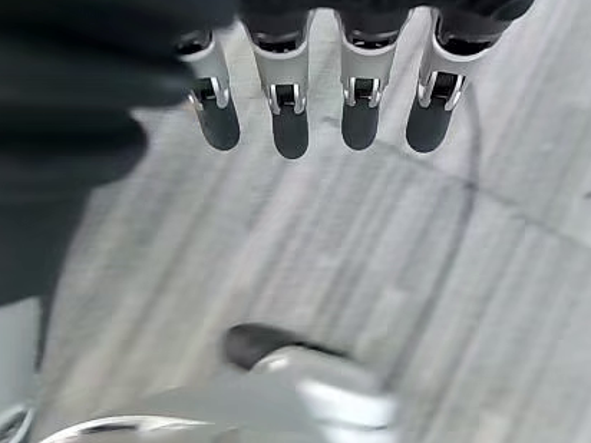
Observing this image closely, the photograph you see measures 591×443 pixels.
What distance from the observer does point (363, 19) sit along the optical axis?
0.409ft

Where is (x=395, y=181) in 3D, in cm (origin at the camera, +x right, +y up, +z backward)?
(14.5, 5.8, -66.9)

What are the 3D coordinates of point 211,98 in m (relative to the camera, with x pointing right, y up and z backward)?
(-0.029, 0.043, -0.159)

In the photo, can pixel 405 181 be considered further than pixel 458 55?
Yes

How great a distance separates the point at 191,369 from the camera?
0.62 metres

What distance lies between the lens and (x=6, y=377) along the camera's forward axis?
0.07 metres

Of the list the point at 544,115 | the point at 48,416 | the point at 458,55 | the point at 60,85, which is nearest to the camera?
the point at 60,85

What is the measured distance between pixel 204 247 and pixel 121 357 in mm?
196

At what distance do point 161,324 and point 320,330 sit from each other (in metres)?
0.23

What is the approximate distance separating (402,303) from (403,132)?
9.82 inches

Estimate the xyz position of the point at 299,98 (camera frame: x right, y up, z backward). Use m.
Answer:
(0.001, 0.044, -0.165)

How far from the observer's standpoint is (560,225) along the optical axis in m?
0.66

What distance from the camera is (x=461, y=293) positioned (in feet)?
2.11

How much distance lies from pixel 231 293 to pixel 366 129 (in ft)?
1.58

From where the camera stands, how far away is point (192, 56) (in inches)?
5.10

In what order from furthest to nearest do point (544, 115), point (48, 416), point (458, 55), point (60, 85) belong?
point (544, 115) → point (48, 416) → point (458, 55) → point (60, 85)

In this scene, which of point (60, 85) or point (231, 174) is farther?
point (231, 174)

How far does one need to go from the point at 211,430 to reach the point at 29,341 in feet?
0.59

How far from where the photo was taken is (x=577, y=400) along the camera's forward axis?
62.3 cm

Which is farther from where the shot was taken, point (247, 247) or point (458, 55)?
point (247, 247)

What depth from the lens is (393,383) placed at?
0.62m

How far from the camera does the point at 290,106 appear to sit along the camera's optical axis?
16.9 centimetres
